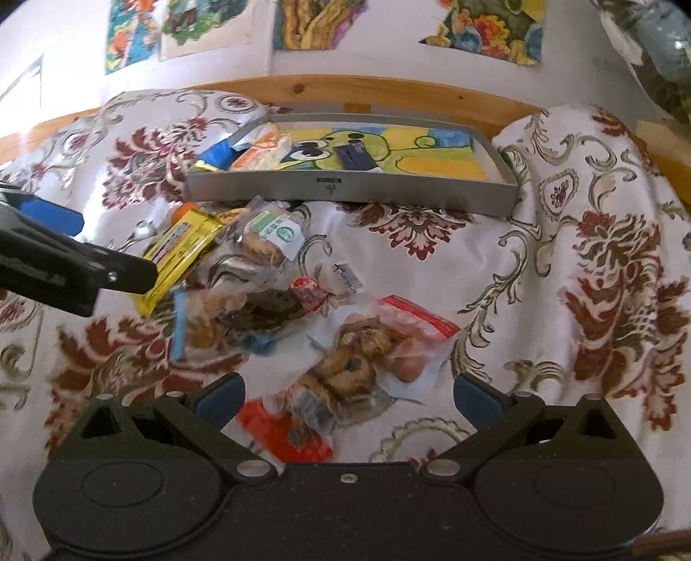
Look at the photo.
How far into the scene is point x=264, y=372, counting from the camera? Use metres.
0.193m
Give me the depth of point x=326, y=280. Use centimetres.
26.1cm
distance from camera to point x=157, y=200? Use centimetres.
33.0cm
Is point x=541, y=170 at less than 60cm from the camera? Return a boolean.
true
